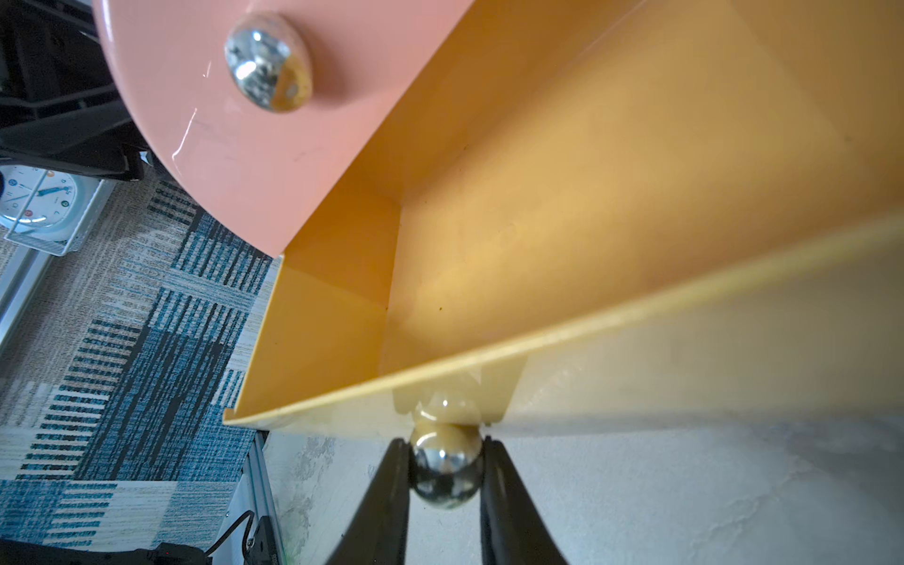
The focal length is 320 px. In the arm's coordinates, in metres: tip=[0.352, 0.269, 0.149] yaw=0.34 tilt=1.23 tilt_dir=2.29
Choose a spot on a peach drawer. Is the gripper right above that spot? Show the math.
Peach drawer: at (604, 240)
Where the gripper would land: (627, 487)
Gap right in the image ≈ 0.055 m (measured in the arm's xy plane; from this camera angle, the point appears left of the landing spot)
Gap up in the image ≈ 0.062 m
Image right, in the arm's axes = (cos(yaw), sin(yaw)) = (cos(0.34), sin(0.34)) = (0.943, 0.333)
Image up, in the arm's axes = (-sin(yaw), cos(yaw)) = (-0.333, 0.943)
Move = gap right · image right + gap up · image up = 0.055 · (0.943, 0.333) + 0.062 · (-0.333, 0.943) = (0.031, 0.077) m
New position = tip + move = (0.352, 0.269) + (0.031, 0.077) = (0.383, 0.346) m
Distance to move = √(0.031² + 0.077²) = 0.083 m
Lined up (within 0.02 m)? 0.083 ≥ 0.02, so no
